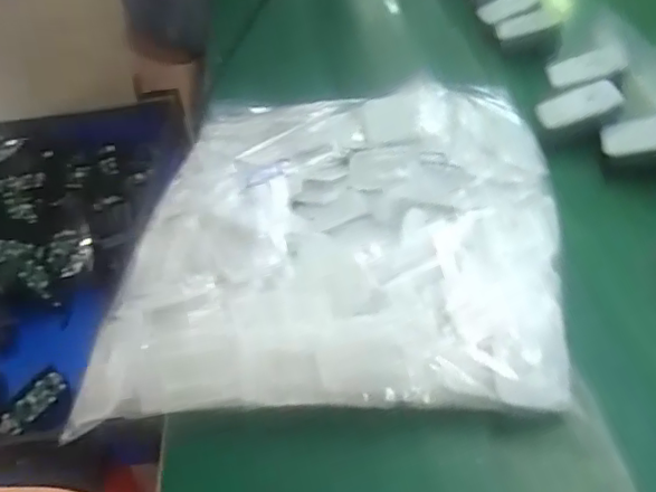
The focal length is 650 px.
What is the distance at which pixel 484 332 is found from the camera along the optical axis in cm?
36.8

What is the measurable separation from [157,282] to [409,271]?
0.168 meters

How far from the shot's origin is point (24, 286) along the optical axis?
71.3cm

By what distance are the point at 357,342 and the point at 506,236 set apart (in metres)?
0.127

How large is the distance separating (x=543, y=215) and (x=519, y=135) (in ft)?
0.273

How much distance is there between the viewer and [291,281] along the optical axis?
420mm

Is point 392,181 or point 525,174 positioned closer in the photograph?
point 525,174

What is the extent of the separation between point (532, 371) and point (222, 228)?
0.224 meters

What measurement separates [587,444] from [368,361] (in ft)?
0.403

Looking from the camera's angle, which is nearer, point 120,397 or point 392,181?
point 120,397

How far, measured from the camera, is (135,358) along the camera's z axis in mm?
399

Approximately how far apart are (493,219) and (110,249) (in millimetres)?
448

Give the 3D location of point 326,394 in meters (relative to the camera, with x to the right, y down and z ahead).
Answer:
(0.000, 0.083, 0.369)

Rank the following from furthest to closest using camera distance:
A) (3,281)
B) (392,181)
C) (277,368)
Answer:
(3,281)
(392,181)
(277,368)

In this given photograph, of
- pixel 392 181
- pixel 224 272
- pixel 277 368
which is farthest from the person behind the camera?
pixel 392 181

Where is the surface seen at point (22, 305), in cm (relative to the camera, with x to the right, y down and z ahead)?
(-32.6, 6.3, 71.3)

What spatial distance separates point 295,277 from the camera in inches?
16.65

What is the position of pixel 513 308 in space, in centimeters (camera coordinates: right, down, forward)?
(10.9, 3.7, 37.7)

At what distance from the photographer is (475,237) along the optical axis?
1.361 ft

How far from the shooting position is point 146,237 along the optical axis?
0.461 meters

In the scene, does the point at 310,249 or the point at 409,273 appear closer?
the point at 409,273

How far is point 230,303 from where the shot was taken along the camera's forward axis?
0.409m

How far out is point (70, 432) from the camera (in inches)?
15.29
